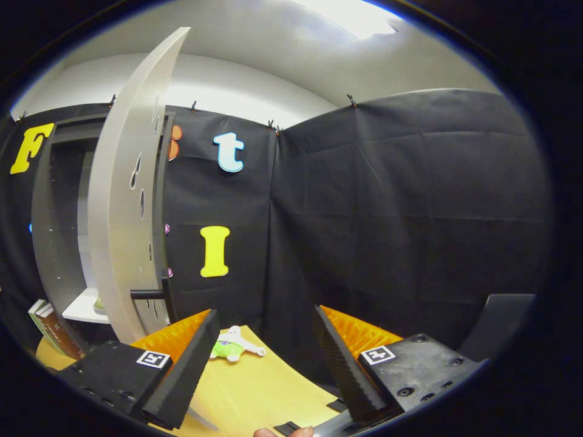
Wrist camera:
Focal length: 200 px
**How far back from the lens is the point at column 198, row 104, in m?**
The point at column 198, row 104 sits about 1.017m away.

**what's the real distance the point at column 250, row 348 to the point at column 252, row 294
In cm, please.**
My estimate is 61.7cm.

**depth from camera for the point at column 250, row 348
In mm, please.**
Around 647mm.

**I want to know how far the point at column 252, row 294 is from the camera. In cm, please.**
It's about 125.4cm away.

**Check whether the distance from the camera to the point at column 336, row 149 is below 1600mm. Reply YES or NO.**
YES

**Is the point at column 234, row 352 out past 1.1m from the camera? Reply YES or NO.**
NO

